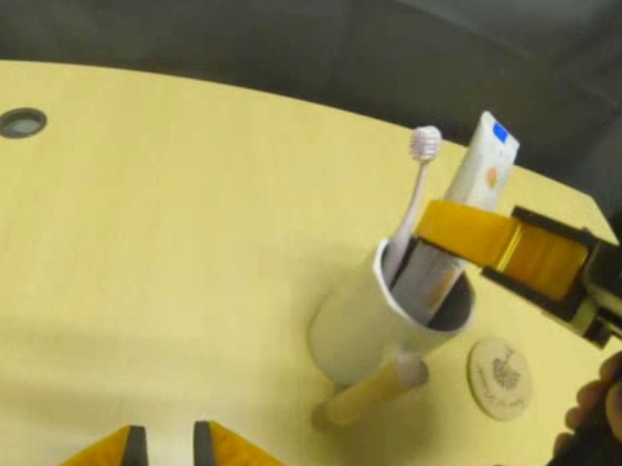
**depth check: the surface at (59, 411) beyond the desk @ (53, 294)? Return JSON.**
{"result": false}

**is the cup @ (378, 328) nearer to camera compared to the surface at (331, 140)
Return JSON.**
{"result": true}

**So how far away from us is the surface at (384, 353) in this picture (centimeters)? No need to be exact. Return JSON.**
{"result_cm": 30}

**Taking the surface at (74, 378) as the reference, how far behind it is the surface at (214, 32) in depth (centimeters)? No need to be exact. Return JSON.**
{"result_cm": 31}

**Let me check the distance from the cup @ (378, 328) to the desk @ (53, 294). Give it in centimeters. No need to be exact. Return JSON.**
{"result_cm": 26}

